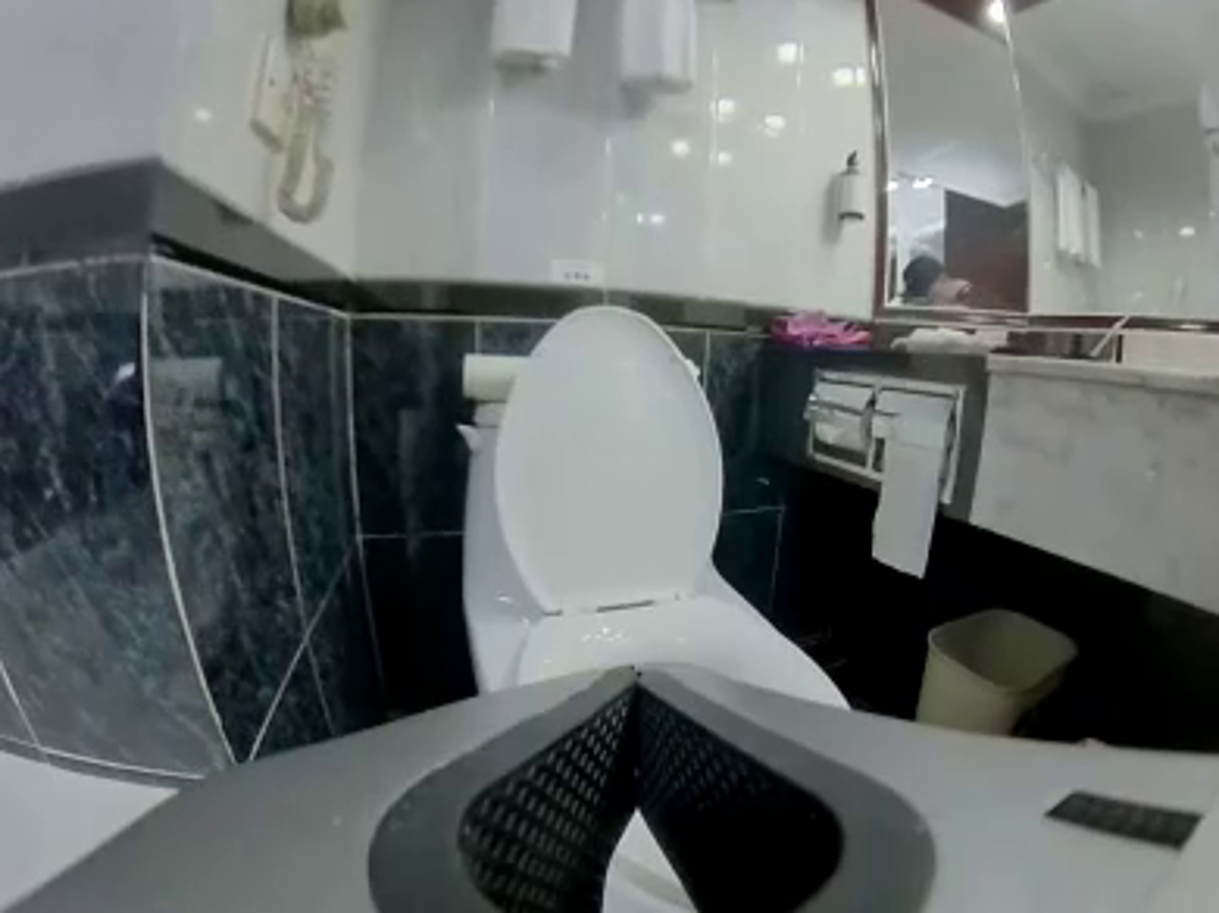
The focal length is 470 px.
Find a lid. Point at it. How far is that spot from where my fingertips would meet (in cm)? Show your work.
Where the fingertips would meet: at (673, 650), depth ≈ 11.0 cm
Lid: at (604, 436), depth ≈ 71.1 cm
Forward = object depth - fingertip depth = 71.1 - 11.0 = 60.1 cm
Right of the fingertips ≈ -6.2 cm
Down from the fingertips ≈ -4.9 cm
Distance = √(forward² + right² + down²) = √(60.1² + (-6.2)² + (-4.9)²) = 60.6 cm
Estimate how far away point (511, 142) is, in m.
0.777
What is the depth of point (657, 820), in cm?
8.7
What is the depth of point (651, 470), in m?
0.737
